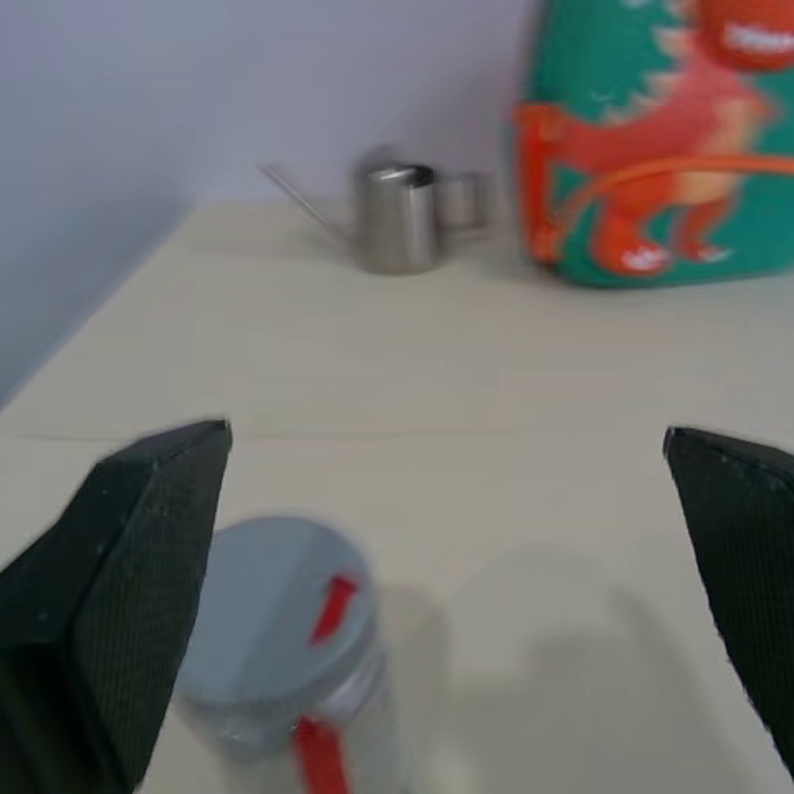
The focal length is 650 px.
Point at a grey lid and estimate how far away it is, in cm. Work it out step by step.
Pixel: (258, 662)
Edge pixels: (258, 726), (310, 521)
Size in pixels = sqrt((310 - 258)^2 + (726 - 521)^2) = 211 px
Real size ≈ 4.5 cm
Depth = focal length * real size / size in pixels = 650 * 4.5 / 211 = 13.9 cm
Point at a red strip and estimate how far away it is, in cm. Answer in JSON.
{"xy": [316, 743], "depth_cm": 13.9}
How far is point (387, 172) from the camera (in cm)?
48.6
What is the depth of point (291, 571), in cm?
14.4
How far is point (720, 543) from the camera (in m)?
0.087
